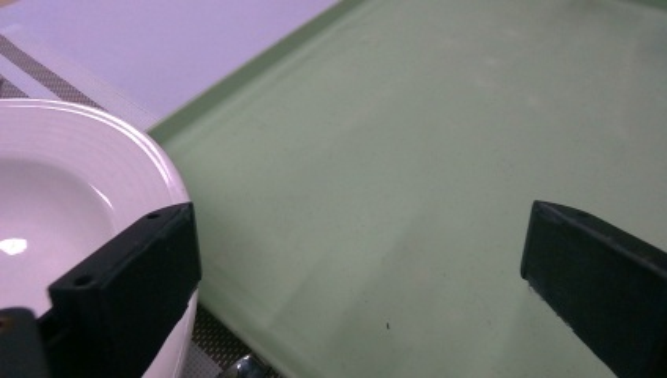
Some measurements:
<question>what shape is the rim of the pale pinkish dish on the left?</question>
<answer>its rim is round.</answer>
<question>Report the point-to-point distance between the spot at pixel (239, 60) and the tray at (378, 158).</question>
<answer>13.8 cm</answer>
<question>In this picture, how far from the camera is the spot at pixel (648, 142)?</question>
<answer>20.8 cm</answer>
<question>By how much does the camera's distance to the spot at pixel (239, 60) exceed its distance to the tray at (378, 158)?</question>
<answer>6.1 cm</answer>
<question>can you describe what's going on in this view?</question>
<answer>a large, empty-looking green surface with a raised edge fills most of the view, with part of a pale pinkish dish at the left. two black gripper fingers reach in from the sides, and there's a lilac surface and some dark woven material around the edges.</answer>
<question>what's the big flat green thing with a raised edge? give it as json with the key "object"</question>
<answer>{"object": "tray"}</answer>
